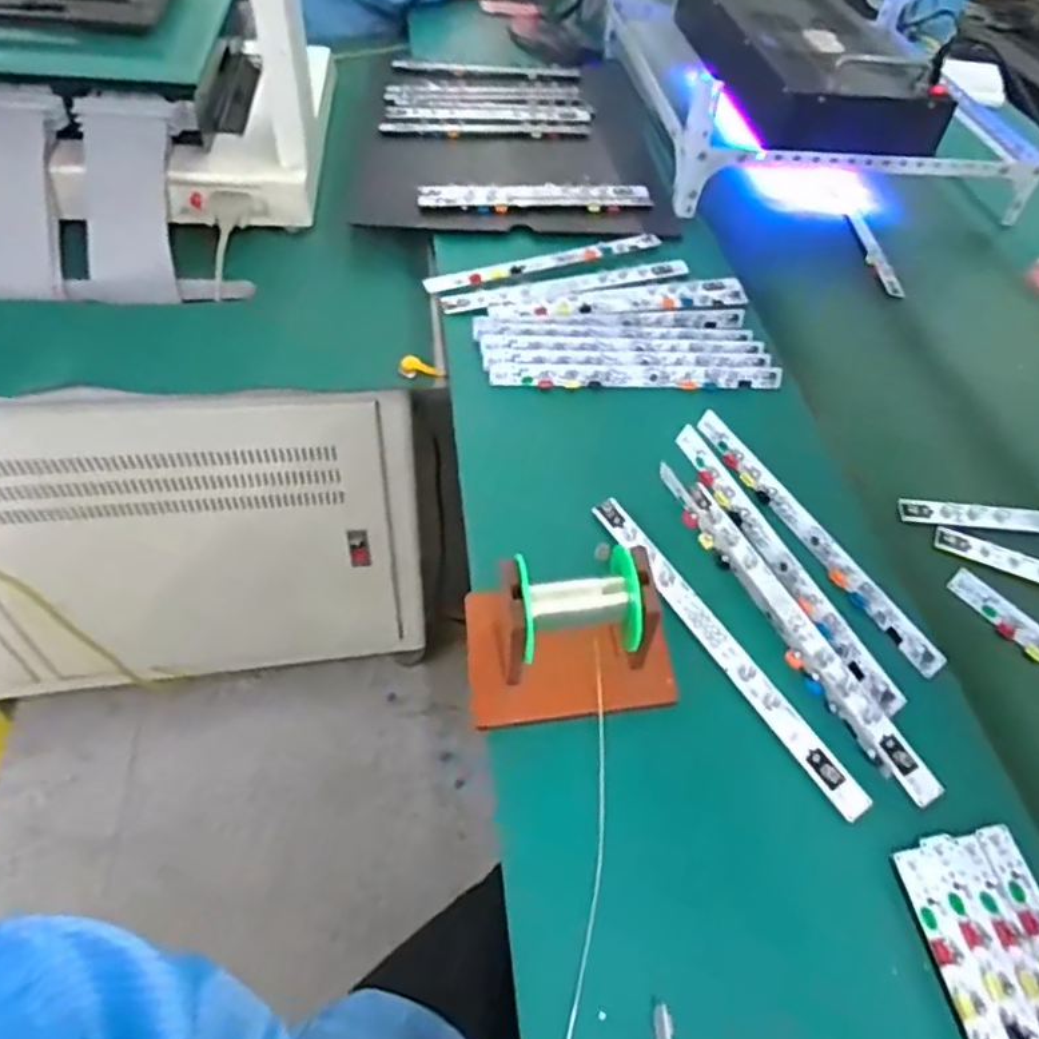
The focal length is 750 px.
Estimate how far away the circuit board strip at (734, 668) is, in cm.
55.3
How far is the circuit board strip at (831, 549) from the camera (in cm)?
63.3
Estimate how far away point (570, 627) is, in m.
0.451
